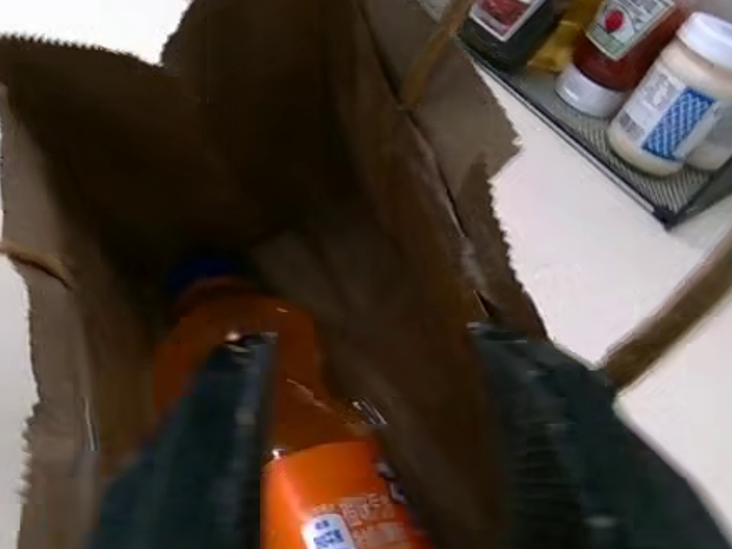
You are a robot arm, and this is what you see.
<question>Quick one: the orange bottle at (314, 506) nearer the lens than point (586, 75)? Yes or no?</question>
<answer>Yes.</answer>
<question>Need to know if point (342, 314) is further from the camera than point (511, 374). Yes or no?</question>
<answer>Yes.</answer>
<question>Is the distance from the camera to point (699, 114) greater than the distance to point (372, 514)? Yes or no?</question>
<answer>Yes.</answer>
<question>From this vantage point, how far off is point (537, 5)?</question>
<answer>512 mm.</answer>
